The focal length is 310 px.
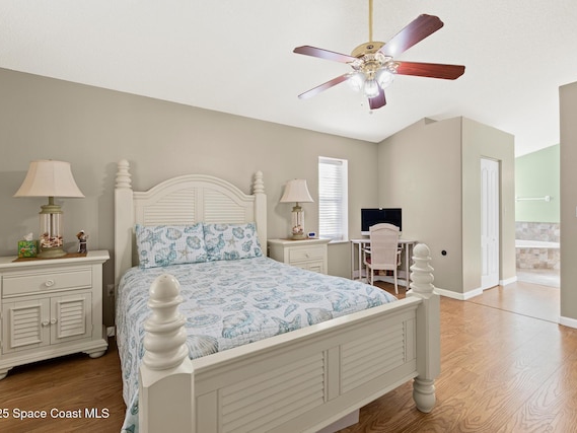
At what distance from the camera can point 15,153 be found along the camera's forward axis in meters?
2.60

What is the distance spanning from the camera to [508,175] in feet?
15.6

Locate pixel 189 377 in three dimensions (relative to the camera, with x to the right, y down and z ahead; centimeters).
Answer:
(-32, 52, 100)

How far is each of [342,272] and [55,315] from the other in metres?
3.48

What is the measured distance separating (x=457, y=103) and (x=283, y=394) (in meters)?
4.00

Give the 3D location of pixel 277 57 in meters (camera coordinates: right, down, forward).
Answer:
(-0.10, -1.40, 2.73)

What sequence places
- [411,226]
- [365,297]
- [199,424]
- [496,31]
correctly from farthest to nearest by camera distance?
[411,226], [496,31], [365,297], [199,424]

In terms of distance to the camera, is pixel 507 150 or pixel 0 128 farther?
pixel 507 150

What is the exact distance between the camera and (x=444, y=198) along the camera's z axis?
4.17m

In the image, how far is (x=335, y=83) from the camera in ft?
7.09

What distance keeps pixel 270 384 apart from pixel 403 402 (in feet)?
3.65

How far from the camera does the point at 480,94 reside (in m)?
3.63

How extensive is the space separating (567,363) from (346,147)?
352 cm

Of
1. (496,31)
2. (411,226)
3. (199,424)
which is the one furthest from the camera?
(411,226)

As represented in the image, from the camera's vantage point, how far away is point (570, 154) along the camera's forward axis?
304 centimetres

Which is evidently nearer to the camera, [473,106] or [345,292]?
[345,292]

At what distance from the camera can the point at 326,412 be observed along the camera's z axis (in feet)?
4.67

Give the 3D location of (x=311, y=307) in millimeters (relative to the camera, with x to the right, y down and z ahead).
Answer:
(120, 464, 1571)

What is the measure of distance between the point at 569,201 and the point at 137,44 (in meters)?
4.23

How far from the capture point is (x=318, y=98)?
359 cm

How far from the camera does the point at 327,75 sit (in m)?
3.03

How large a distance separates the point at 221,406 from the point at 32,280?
78.0 inches

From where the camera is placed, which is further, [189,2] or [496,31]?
[496,31]
